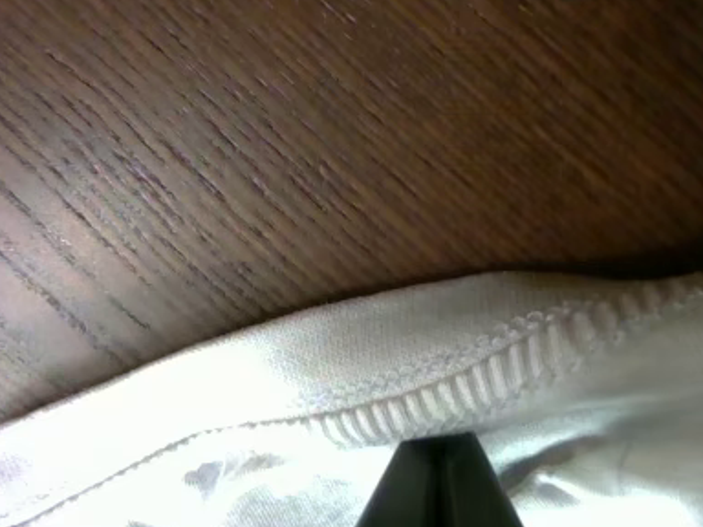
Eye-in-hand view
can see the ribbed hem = yes
